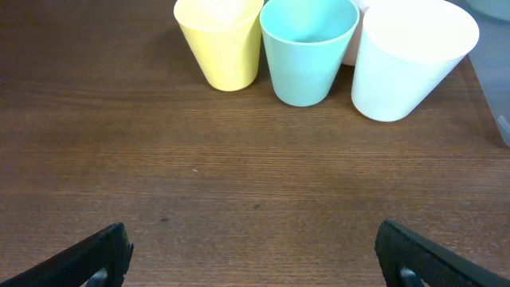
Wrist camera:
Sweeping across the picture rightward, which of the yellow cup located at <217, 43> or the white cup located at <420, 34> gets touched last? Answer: The white cup.
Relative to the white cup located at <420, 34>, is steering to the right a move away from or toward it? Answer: Toward.
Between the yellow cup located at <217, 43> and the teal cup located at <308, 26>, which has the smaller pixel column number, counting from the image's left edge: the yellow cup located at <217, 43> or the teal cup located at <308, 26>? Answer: The yellow cup.
